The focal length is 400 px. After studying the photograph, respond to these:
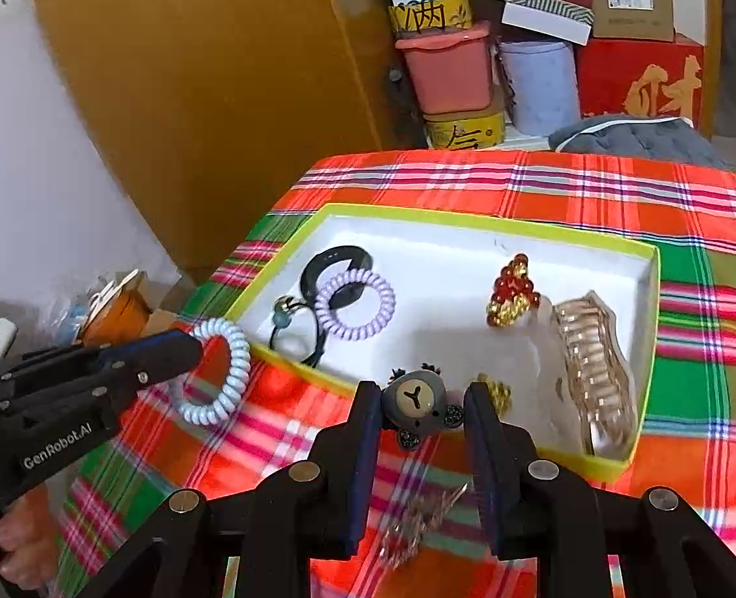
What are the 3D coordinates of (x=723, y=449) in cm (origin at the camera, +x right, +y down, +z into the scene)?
(18.7, 8.4, 13.9)

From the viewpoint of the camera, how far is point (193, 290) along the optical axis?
4.275 feet

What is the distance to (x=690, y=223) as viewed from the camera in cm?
24.7

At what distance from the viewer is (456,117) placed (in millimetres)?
901

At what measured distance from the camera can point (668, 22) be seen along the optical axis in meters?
0.627

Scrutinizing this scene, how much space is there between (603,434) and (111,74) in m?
1.118

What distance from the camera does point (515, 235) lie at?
0.891 feet

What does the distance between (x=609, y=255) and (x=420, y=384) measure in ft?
0.635

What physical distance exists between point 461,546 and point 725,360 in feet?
0.636

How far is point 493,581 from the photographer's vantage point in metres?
0.149

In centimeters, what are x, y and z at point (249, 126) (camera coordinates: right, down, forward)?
(-26.8, -37.1, 79.3)

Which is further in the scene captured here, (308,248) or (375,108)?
(375,108)

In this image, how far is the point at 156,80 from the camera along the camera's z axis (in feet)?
2.375

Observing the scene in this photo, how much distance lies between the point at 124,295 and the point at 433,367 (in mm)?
884

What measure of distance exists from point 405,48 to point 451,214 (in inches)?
29.05

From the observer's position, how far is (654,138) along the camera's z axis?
26.07 inches

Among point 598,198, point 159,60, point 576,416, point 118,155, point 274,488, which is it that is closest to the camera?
point 274,488

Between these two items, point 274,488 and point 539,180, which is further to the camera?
point 539,180

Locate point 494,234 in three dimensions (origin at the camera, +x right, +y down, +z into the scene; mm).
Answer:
(92, -48, 282)

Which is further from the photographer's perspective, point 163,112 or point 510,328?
point 163,112

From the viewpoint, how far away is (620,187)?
0.302 meters

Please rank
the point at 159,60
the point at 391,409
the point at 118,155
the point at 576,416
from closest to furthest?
the point at 391,409, the point at 576,416, the point at 159,60, the point at 118,155

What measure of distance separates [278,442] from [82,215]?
43.15 inches
